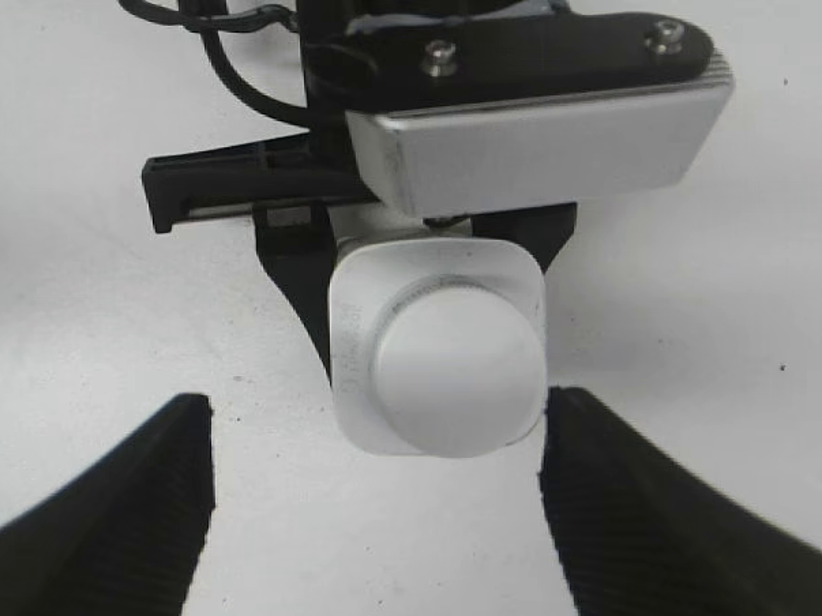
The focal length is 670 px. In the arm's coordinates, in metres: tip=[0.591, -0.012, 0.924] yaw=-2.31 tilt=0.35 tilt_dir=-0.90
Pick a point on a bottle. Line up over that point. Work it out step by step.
Bottle: pixel (353, 341)
Going straight down, the gripper lands at: (371, 400)
Offset right in the image ≈ -0.003 m
Offset up in the image ≈ 0.011 m
Image right, in the arm's axes = (cos(yaw), sin(yaw)) = (cos(-2.31), sin(-2.31)) = (-0.674, -0.739)
Image up, in the arm's axes = (-sin(yaw), cos(yaw)) = (0.739, -0.674)
Move = offset right * image right + offset up * image up = -0.003 * (-0.674, -0.739) + 0.011 * (0.739, -0.674) = (0.010, -0.005) m
New position = tip + move = (0.591, -0.012) + (0.010, -0.005) = (0.601, -0.017) m
Distance to move = sqrt(0.010^2 + (-0.005)^2) = 0.011 m
Lined up before the move (within 0.02 m)? 0.011 < 0.02, so yes
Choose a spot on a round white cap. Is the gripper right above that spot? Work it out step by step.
Round white cap: pixel (457, 368)
Going straight down, the gripper lands at: (371, 400)
Offset right in the image ≈ 0.020 m
Offset up in the image ≈ 0.008 m
Image right, in the arm's axes = (cos(yaw), sin(yaw)) = (cos(-2.31), sin(-2.31)) = (-0.674, -0.739)
Image up, in the arm's axes = (-sin(yaw), cos(yaw)) = (0.739, -0.674)
Move = offset right * image right + offset up * image up = 0.020 * (-0.674, -0.739) + 0.008 * (0.739, -0.674) = (-0.008, -0.020) m
New position = tip + move = (0.591, -0.012) + (-0.008, -0.020) = (0.583, -0.032) m
Distance to move = sqrt((-0.008)^2 + (-0.020)^2) = 0.022 m
Lined up (within 0.02 m)? 0.022 >= 0.02, so no
